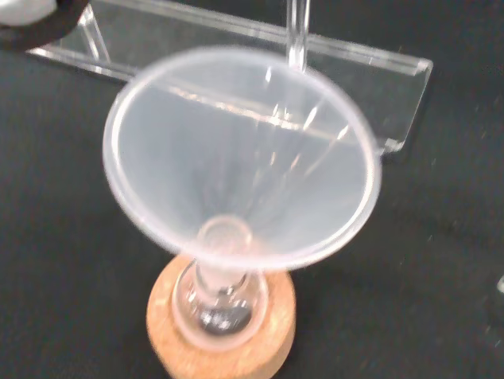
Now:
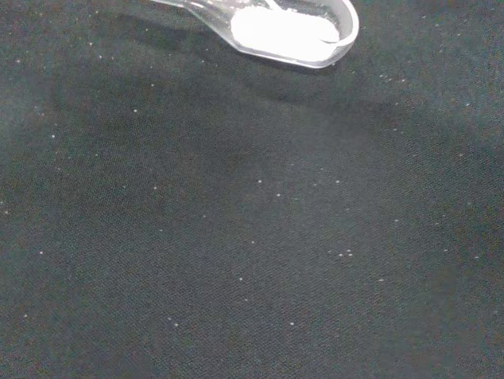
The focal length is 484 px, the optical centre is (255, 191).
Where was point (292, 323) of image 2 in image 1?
out of view
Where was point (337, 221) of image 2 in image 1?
out of view
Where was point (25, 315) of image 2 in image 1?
out of view
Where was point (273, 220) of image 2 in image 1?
out of view
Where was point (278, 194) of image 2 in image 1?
out of view
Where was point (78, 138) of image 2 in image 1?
out of view
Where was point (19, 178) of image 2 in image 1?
out of view
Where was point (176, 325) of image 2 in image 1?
out of view
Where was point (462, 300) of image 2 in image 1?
out of view
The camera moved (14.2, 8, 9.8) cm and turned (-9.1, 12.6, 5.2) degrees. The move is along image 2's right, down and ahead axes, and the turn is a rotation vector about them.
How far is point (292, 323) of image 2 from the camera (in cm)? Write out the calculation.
Match in image 1: out of view, so can't triangulate
Depth by eye ≈ 15.7 cm
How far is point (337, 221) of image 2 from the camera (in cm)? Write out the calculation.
Match in image 1: out of view, so can't triangulate
Depth by eye ≈ 17.5 cm
